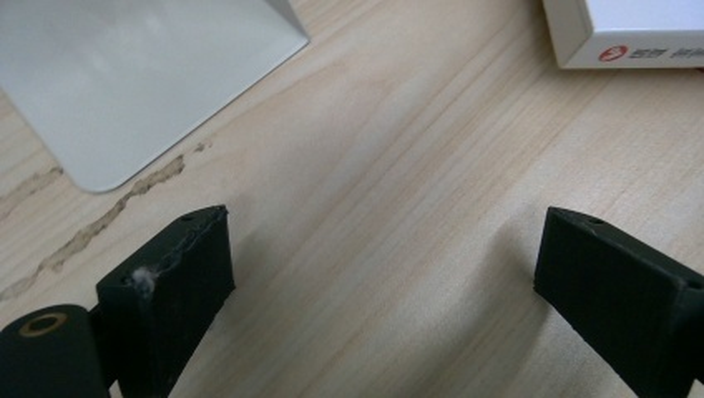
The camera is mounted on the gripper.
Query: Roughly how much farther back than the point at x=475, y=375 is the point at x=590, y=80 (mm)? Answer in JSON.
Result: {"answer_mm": 26}
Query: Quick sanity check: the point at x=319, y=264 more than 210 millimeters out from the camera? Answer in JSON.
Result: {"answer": false}
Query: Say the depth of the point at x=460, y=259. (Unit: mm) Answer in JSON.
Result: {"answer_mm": 102}
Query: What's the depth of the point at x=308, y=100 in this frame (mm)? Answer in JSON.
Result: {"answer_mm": 116}
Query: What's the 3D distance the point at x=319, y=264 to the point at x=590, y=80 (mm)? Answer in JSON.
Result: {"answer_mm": 107}
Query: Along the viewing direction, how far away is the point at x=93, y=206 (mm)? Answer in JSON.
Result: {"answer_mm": 106}
